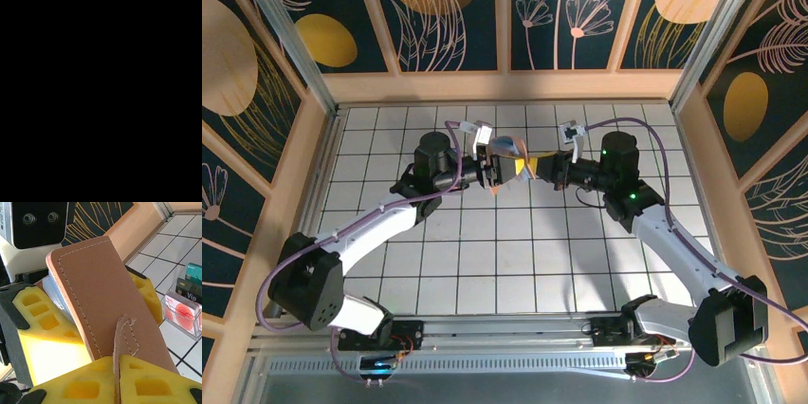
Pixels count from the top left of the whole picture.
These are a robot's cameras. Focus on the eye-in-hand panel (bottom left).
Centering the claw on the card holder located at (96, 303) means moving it 9 millimetres left and 24 millimetres up.
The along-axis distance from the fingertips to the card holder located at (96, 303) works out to 15 millimetres.
